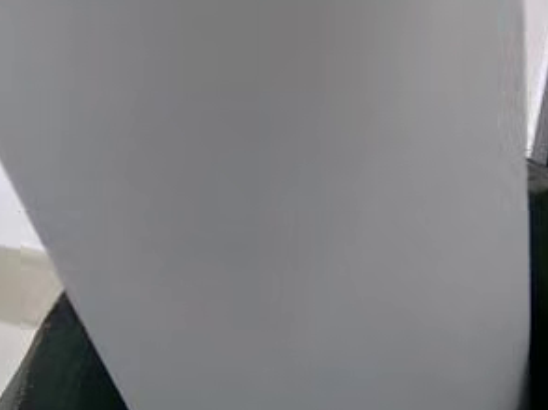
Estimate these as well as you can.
Estimate, in the real 3D scene, the distance from point 347,38 to point 433,177. No need to be exact.

11 millimeters

does point 198,278 sit further than 25 millimeters away from the lens
Reply YES or NO.

YES

Quick one: depth of point 347,38? No need to be exact.

52 millimeters

does point 135,317 exceed 70 millimeters in distance from the camera
Reply YES or NO.

NO

So how far is point 371,384 from point 506,176? No need to be exact.

18 millimeters

Let me know the depth of point 461,271. No need to be exact.

55 millimeters

Q: distance between point 461,271 and point 135,317? No need to be exact.

24 millimeters

